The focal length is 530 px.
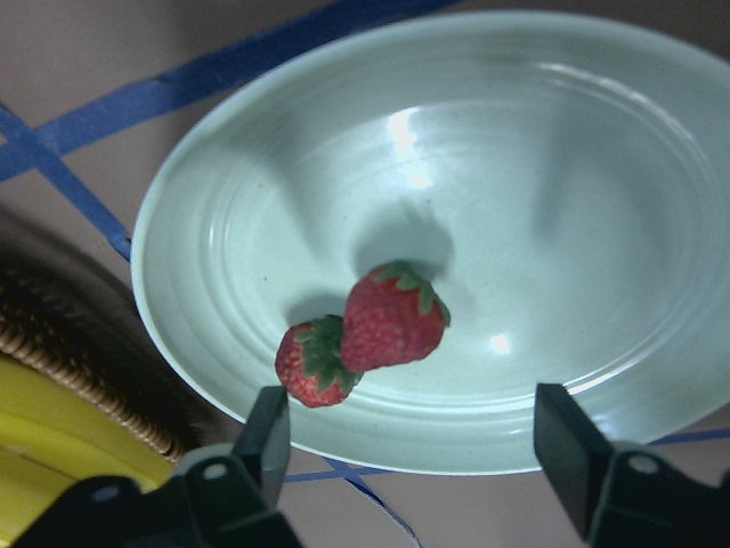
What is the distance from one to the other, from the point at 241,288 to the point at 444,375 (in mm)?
88

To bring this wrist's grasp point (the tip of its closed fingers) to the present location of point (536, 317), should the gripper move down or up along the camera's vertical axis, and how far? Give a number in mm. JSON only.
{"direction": "up", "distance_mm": 23}

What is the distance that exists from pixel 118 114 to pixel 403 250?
0.088 metres

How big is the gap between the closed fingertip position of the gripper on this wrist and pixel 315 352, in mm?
40

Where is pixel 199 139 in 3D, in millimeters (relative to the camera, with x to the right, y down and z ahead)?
(-39, -29, 118)

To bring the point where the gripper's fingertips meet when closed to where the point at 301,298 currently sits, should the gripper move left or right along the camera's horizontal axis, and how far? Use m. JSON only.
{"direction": "left", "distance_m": 0.036}

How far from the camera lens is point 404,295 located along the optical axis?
0.534ft

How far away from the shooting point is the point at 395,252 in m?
0.166

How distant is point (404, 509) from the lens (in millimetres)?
350

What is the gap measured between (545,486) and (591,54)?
271 mm

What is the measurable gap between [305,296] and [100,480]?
94mm

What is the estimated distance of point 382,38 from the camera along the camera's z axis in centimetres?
9.9

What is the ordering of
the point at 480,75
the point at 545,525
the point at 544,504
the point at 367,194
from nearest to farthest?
1. the point at 480,75
2. the point at 367,194
3. the point at 544,504
4. the point at 545,525

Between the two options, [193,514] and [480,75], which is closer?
[193,514]

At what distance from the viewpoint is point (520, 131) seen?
12.9 cm

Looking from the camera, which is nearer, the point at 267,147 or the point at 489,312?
the point at 267,147

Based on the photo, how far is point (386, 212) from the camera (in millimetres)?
154

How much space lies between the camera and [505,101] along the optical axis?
0.121 m

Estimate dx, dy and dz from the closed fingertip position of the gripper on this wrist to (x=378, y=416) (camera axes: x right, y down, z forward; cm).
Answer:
(-1.0, 2.3, 7.1)

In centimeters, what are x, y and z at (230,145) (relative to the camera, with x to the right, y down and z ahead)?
(-3.4, -3.0, 12.6)

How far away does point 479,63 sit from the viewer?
0.110 m

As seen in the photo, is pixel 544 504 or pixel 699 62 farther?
pixel 544 504

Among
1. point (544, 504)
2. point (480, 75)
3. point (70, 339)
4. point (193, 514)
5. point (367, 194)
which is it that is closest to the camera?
point (193, 514)

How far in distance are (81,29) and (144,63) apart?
0.015m

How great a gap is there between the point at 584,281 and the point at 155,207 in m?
0.128

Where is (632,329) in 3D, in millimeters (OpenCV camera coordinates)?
(88, 19, 182)

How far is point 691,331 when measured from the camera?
174 millimetres
